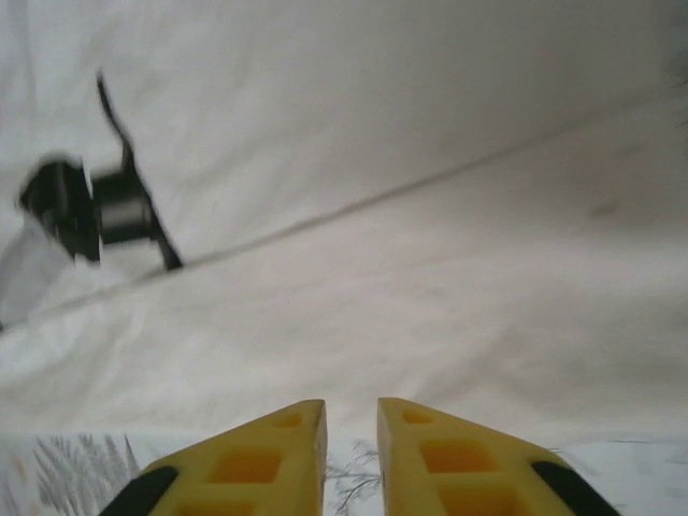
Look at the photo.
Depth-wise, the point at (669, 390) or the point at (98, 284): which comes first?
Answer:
The point at (669, 390) is closer.
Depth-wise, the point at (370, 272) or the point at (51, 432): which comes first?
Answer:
The point at (370, 272) is closer.
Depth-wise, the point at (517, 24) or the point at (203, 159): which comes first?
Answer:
The point at (517, 24) is closer.
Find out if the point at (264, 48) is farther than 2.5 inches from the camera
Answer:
yes
